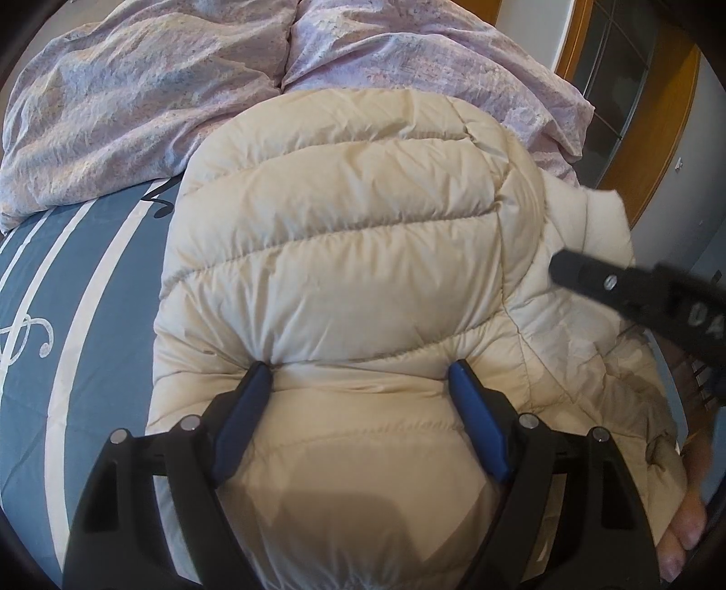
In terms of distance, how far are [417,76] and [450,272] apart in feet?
1.015

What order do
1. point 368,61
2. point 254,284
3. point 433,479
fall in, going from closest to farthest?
point 433,479 < point 254,284 < point 368,61

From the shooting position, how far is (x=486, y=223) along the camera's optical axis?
4.31 inches

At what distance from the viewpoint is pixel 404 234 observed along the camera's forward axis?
0.103 metres

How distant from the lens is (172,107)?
239 mm

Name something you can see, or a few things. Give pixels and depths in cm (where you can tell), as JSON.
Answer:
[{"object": "duvet", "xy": [136, 105]}, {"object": "jacket", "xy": [345, 272], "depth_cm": 9.8}]

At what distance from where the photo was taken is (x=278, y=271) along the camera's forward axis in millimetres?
96

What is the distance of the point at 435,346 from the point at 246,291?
3.01 inches

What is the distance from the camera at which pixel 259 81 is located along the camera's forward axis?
0.896 ft

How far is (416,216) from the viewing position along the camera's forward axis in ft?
0.344

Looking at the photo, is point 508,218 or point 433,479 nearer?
point 433,479

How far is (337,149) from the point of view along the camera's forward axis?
0.105 m

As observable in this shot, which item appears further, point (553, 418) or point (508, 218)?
point (508, 218)

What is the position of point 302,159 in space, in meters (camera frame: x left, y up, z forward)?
(0.024, 0.056, 0.102)

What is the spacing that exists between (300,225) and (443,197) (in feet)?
0.189

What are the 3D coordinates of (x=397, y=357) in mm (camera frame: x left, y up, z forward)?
(-14, -23, 107)

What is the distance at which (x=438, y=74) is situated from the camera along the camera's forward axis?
25.8 cm

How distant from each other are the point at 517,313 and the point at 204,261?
0.136 meters
